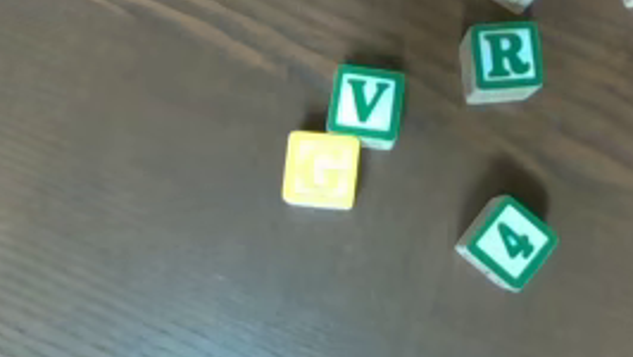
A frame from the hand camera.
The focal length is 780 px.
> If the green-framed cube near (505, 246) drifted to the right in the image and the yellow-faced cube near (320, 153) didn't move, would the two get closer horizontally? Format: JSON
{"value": "no"}
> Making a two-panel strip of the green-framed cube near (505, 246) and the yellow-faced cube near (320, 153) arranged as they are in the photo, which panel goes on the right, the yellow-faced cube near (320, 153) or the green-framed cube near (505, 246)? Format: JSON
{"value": "the green-framed cube"}
